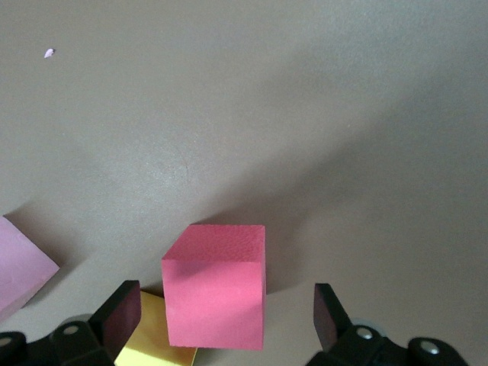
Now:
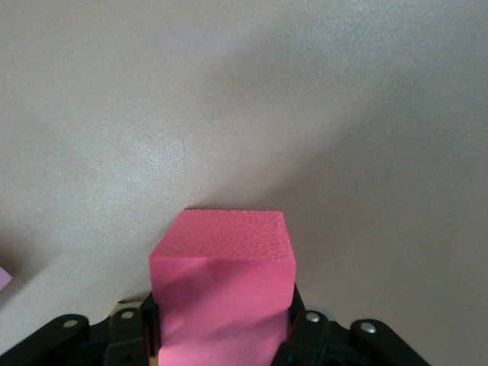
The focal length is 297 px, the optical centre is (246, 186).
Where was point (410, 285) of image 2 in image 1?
[369, 283]
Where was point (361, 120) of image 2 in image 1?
[324, 151]
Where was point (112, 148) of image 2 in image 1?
[134, 171]
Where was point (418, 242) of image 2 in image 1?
[374, 247]
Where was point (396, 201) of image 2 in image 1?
[354, 214]
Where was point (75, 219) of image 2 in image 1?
[106, 225]
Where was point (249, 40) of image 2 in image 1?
[236, 92]
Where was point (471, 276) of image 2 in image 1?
[419, 276]
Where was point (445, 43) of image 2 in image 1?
[388, 93]
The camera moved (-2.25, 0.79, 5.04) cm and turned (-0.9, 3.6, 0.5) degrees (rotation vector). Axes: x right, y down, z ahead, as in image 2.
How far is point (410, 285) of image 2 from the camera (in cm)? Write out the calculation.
Match in image 1: (369, 283)
Lens distortion: small
Without the rotation = (369, 283) rotated by (0.9, -3.6, -0.5) degrees = (348, 275)
Shift in x = 348 - 410 = -62 px
Pixels from centre = 348 - 246 = 102 px
Depth = (focal length * move right - pixels from centre * move ahead) / shift = (297 * (-2.25) - 102 * 5.04) / (-62) = (-668.25 - 514.08) / (-62) = -1182.33 / (-62) = 19.1 cm
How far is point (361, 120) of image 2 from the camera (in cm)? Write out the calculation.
Match in image 1: (324, 151)
Lens distortion: small
Without the rotation = (324, 151) rotated by (0.9, -3.6, -0.5) degrees = (304, 146)
Shift in x = 304 - 361 = -57 px
Pixels from centre = 304 - 246 = 58 px
Depth = (focal length * move right - pixels from centre * move ahead) / shift = (297 * (-2.25) - 58 * 5.04) / (-57) = (-668.25 - 292.32) / (-57) = -960.57 / (-57) = 16.9 cm
